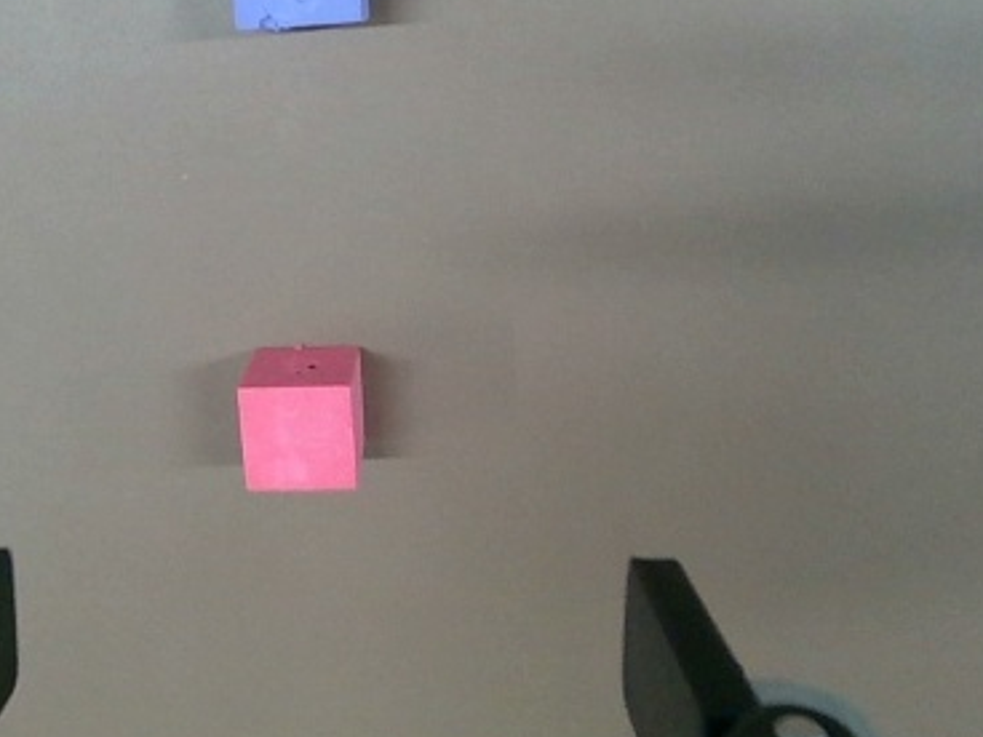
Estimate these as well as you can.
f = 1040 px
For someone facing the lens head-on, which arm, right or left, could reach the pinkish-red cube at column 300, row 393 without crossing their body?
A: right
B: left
A
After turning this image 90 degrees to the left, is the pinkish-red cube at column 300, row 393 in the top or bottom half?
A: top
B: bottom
B
